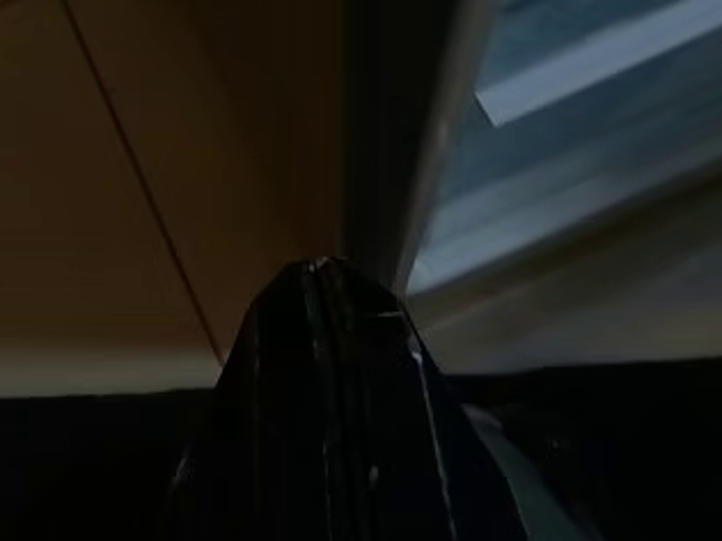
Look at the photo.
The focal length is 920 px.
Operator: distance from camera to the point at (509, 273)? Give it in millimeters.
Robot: 544mm
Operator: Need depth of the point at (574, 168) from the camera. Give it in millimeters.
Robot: 465mm
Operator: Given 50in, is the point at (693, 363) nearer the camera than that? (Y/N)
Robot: Y
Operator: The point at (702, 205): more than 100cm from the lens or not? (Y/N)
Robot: N
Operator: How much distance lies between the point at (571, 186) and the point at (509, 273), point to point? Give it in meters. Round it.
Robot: 0.09m
